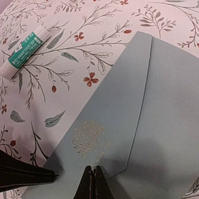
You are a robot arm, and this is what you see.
- Which one is closer up, the spot at pixel [3, 47] or the white-and-teal glue stick at pixel [25, 50]? Use a full sentence.
- Of the two, the spot at pixel [3, 47] and the white-and-teal glue stick at pixel [25, 50], the one nearest the camera is the white-and-teal glue stick at pixel [25, 50].
- please estimate depth for the spot at pixel [59, 122]
Use a full sentence.
- From the viewpoint of this photo, the spot at pixel [59, 122] is 129 mm away.
- the depth at the spot at pixel [179, 149]? Use a full sentence.
- Seen from the camera, the spot at pixel [179, 149] lies at a depth of 87 mm.
- Is the spot at pixel [113, 106] out past 90 mm from the camera?
- yep
- What's the straight distance from the white-and-teal glue stick at pixel [25, 50] over to the spot at pixel [59, 122]? Use a full sentence.
- The estimated distance from the spot at pixel [59, 122] to the white-and-teal glue stick at pixel [25, 50] is 107 mm.
- Let me know the depth of the spot at pixel [131, 31]. Use a full sentence.
- As far as I can tell, the spot at pixel [131, 31] is 134 mm from the camera.
